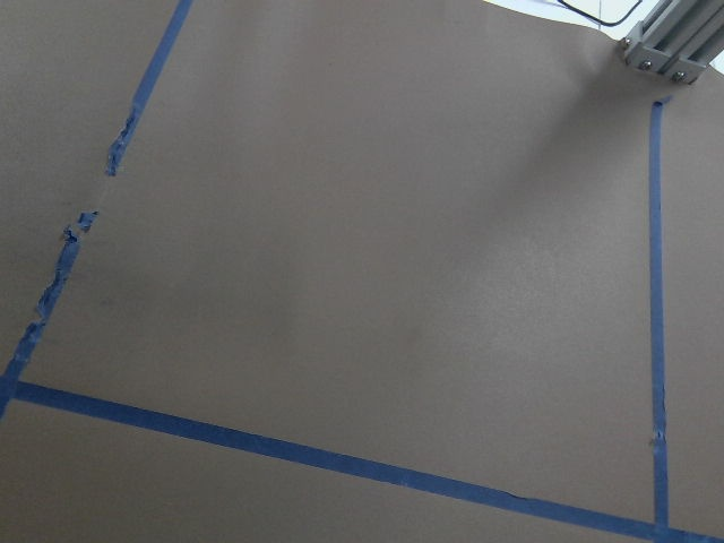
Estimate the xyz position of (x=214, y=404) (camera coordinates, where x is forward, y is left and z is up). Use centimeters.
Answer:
(30.7, 8.6, -7.6)

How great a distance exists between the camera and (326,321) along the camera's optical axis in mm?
336

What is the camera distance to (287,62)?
0.403m

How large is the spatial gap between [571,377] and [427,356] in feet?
0.328

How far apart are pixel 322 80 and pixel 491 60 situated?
0.146 metres

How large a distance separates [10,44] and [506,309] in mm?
394

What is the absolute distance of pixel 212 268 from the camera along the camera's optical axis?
0.336 m

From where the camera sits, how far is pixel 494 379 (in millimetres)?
342

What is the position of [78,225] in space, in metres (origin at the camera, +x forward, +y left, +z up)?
(0.331, 0.179, 0.031)

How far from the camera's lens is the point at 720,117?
0.463 metres

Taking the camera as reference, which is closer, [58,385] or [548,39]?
[58,385]

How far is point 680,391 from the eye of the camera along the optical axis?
1.188 ft

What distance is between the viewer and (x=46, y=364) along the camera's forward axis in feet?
0.983

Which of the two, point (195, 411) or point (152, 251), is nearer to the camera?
point (195, 411)

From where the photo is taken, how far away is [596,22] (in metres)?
0.629

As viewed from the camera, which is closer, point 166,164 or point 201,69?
point 166,164

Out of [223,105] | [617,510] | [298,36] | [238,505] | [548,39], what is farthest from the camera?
[548,39]

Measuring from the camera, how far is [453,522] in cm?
30.7

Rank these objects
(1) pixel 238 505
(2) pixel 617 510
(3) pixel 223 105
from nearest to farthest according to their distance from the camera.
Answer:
(1) pixel 238 505 < (2) pixel 617 510 < (3) pixel 223 105

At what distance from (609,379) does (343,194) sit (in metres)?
0.222

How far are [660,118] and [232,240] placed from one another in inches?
14.67

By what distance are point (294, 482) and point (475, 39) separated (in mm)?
375

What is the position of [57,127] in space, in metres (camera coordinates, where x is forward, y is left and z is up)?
(0.352, 0.205, 0.099)
